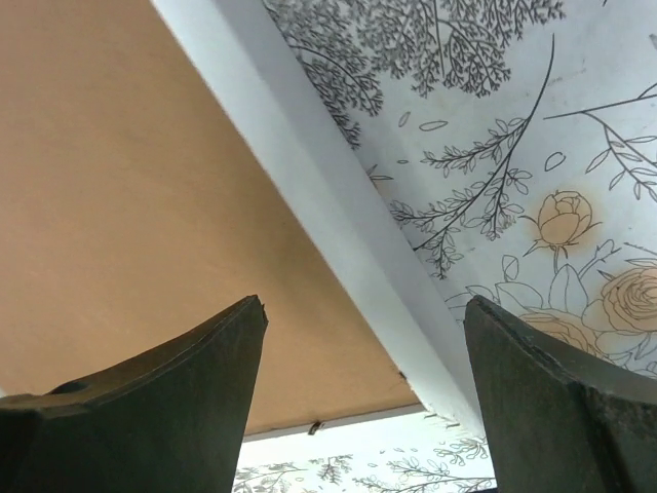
Query: Please tell me whether the surface at <512, 265> or the surface at <656, 226> is farther from the camera.
Result: the surface at <512, 265>
Query: Please tell me whether the surface at <510, 281> or the surface at <582, 200> is farther from the camera.
Result: the surface at <510, 281>
Query: What distance separates the surface at <577, 270> from the camera?
Result: about 0.143m
Query: how far the surface at <577, 270> from the surface at <512, 265>
Result: about 0.021m
Query: the depth at the surface at <231, 142>?
Result: about 0.163m
Query: Using depth, how far is the surface at <510, 281> from the surface at <231, 142>?
Result: about 0.113m
Query: The surface at <306, 86> is how far from the camera?
Result: about 0.148m
Query: Can you estimate how far the surface at <656, 226> is from the surface at <306, 86>?
Result: about 0.119m
